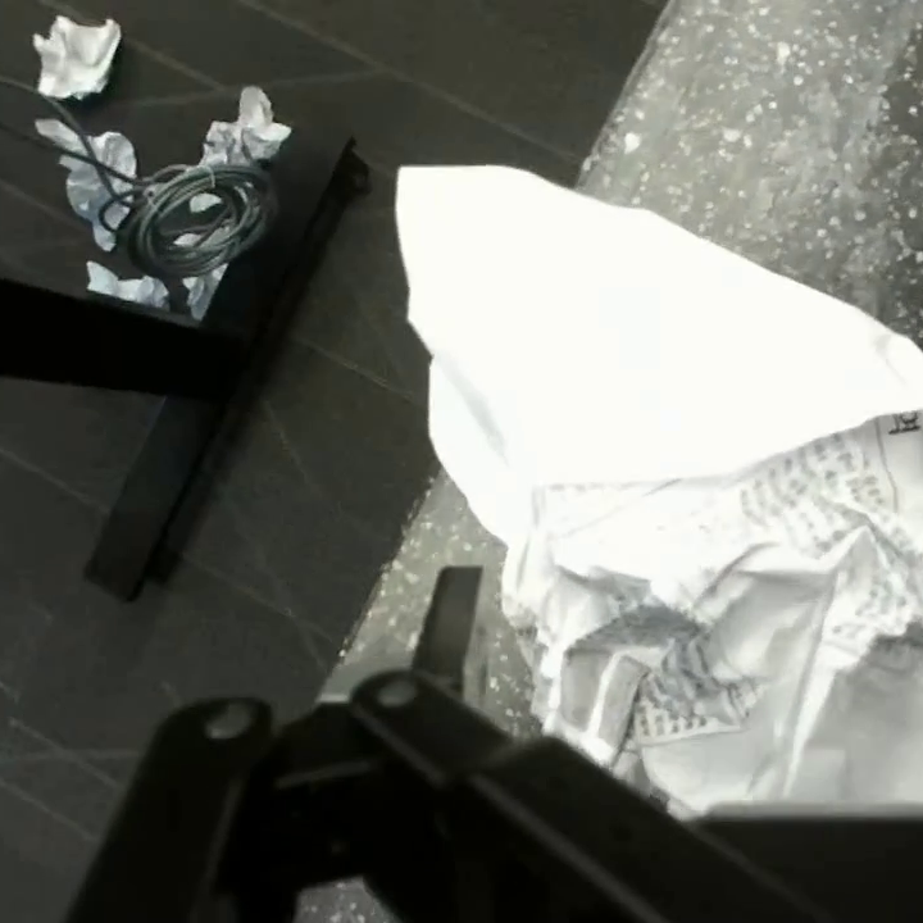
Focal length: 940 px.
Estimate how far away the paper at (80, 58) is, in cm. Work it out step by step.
Actual span ~ 9.3 cm
Edge pixels: (38, 55), (111, 61)
Span in pixels = sqrt((111 - 38)**2 + (61 - 55)**2) = 73 px
Distance from the camera = focal length * actual span / span in pixels = 940 * 9.3 / 73 = 119.8 cm
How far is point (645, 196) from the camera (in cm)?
23.2
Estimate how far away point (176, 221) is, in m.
1.043
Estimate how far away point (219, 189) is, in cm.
103.5
